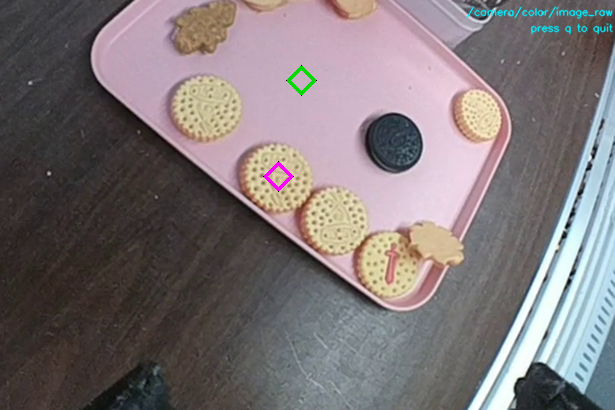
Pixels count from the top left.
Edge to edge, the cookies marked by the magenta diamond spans 4.8 cm.
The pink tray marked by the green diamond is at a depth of 33.5 cm.
